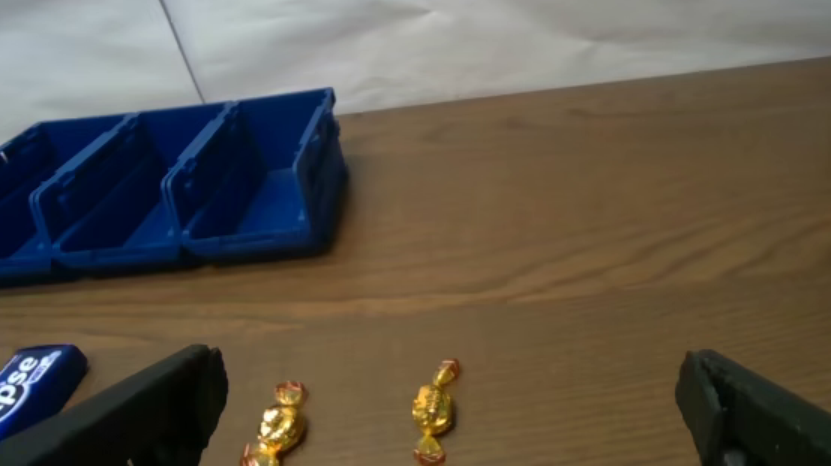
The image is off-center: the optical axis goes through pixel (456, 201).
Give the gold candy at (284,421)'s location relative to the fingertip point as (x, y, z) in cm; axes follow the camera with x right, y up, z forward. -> -9.2, -8.7, 16.0
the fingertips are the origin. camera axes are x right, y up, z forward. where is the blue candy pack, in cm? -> -24.1, -7.9, 17.3
